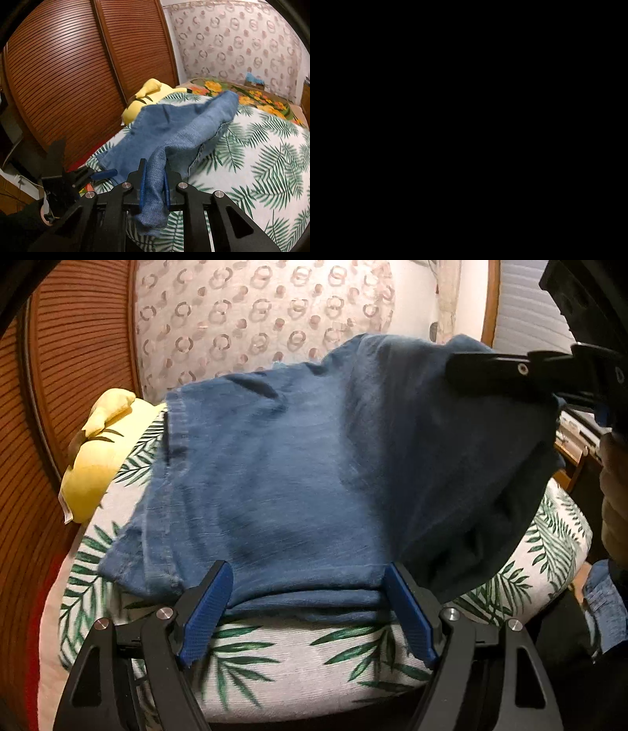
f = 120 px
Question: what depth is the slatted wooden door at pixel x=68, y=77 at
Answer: approximately 53.0 centimeters

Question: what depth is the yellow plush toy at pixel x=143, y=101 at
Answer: approximately 70.2 centimeters

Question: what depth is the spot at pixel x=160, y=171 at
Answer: approximately 10.8 centimeters

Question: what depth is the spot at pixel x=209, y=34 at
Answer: approximately 128.8 centimeters

